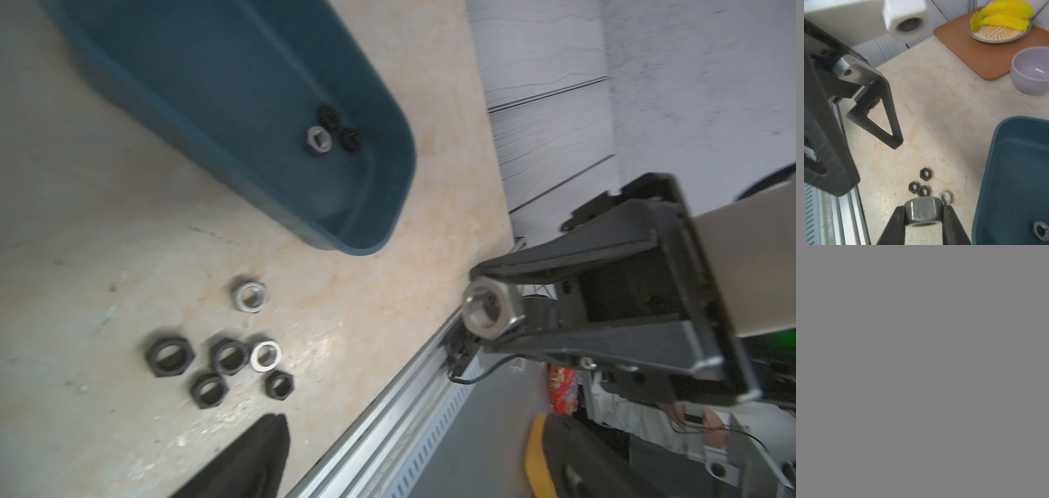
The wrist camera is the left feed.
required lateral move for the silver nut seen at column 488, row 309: Right
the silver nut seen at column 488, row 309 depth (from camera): 118 mm
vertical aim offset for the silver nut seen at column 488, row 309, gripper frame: 19 mm up
